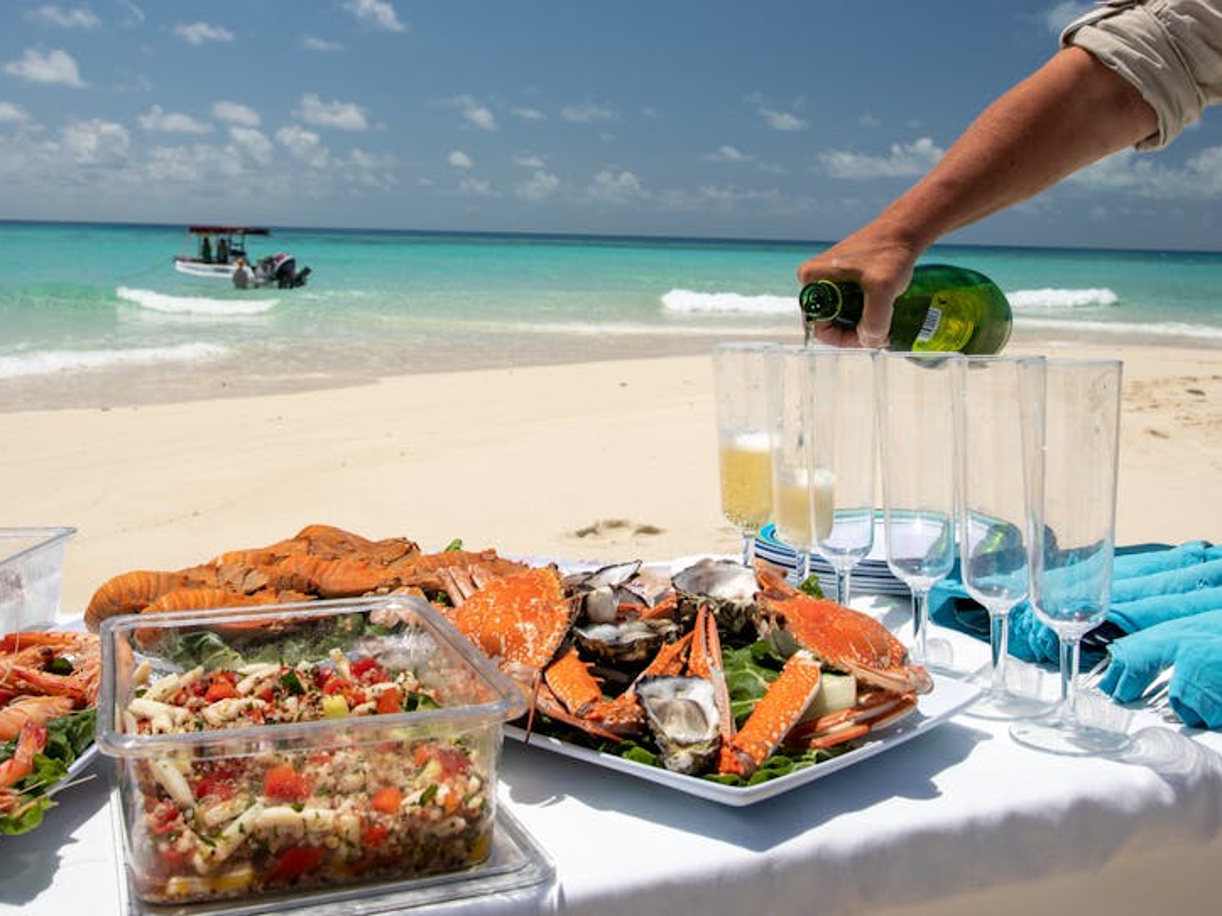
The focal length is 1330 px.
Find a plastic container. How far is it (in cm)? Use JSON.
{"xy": [301, 768], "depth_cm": 58.7}
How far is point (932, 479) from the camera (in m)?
0.803
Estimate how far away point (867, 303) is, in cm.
91.5
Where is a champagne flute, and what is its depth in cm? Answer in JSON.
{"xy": [1074, 543], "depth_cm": 72.2}
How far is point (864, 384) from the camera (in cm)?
81.6
